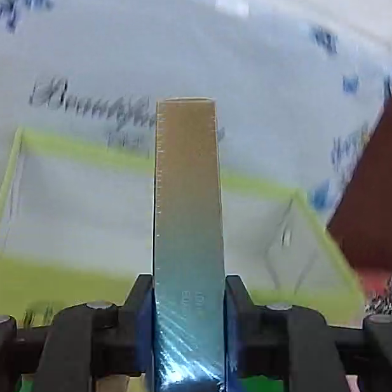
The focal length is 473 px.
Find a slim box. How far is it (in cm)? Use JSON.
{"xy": [187, 223], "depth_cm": 14.1}
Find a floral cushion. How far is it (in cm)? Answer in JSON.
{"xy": [100, 46], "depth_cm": 36.3}
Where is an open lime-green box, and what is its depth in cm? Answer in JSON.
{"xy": [95, 282], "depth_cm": 27.7}
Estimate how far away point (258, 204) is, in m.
0.462
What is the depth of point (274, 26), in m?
0.383
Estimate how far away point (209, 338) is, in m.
0.122
